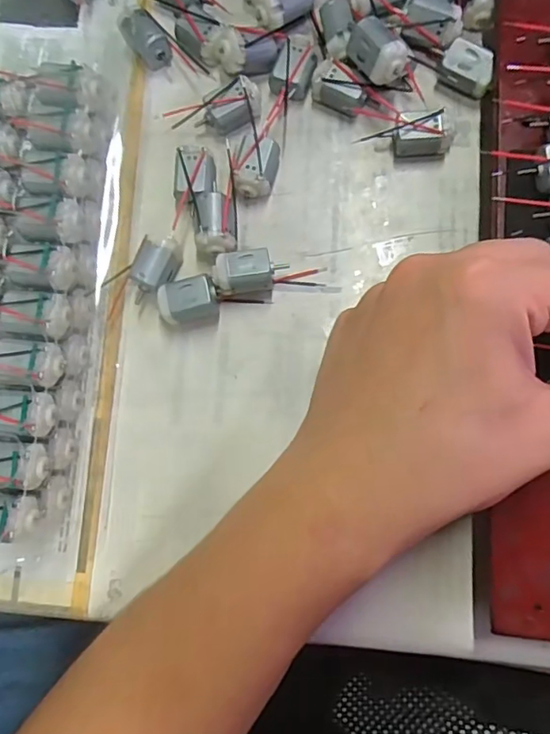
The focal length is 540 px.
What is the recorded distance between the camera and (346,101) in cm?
26.5

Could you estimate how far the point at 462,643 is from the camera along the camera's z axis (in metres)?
0.233

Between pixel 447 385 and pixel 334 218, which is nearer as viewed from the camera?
pixel 447 385

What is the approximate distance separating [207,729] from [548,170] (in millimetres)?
252

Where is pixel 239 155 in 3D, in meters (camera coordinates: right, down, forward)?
(-0.017, -0.101, 0.260)

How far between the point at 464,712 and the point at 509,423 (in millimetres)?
215

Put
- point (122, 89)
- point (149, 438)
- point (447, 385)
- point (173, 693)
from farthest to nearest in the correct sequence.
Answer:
1. point (122, 89)
2. point (149, 438)
3. point (173, 693)
4. point (447, 385)

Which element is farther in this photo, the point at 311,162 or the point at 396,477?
the point at 311,162

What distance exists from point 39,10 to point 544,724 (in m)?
0.467

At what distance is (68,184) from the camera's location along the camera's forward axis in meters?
0.245

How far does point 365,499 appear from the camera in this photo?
0.164 m

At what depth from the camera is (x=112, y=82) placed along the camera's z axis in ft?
0.926

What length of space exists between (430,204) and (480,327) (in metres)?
0.126

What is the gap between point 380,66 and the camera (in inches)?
9.71

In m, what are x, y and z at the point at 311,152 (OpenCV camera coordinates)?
(0.018, -0.108, 0.273)

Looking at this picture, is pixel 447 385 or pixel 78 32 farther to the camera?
pixel 78 32

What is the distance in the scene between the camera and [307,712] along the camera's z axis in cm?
32.0

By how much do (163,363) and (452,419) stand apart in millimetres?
150

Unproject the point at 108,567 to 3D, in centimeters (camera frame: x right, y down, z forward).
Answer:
(-7.7, 9.3, 25.1)

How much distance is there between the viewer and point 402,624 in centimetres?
23.4

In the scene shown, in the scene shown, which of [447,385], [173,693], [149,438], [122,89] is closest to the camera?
[447,385]

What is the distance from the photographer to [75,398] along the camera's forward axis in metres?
0.253
